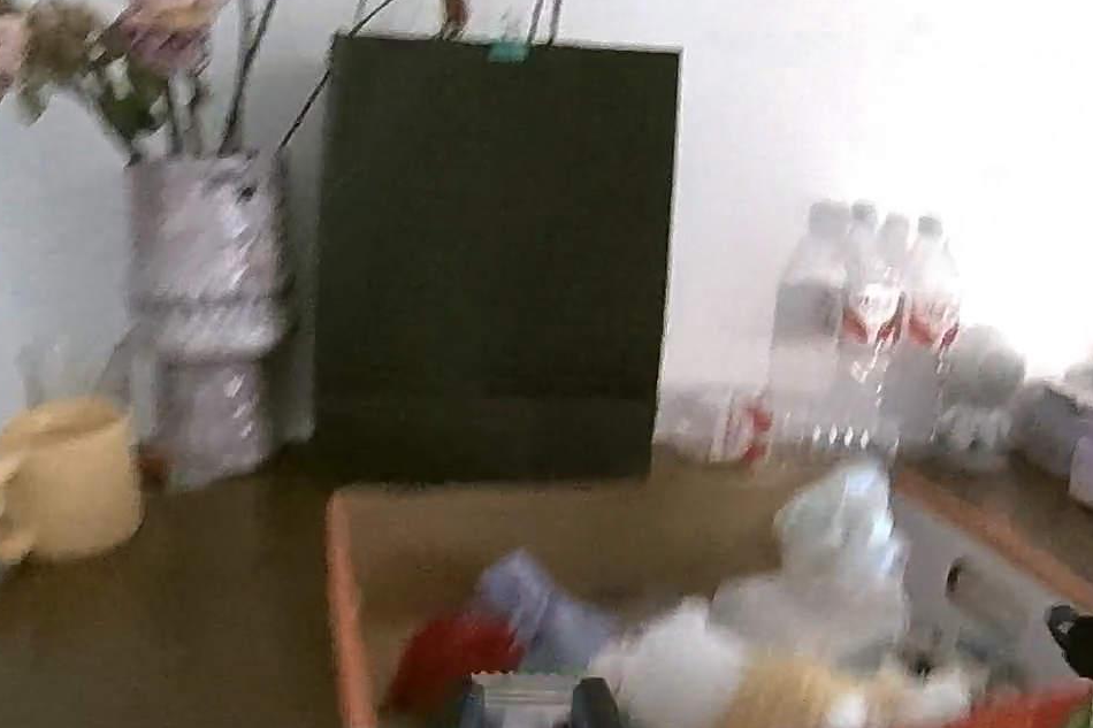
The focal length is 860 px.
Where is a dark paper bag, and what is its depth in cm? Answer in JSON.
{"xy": [494, 208], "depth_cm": 58.4}
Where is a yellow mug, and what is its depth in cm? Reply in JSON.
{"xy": [60, 483], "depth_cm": 47.1}
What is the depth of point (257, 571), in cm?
49.5
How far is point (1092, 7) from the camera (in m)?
0.650
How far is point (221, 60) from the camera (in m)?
0.610
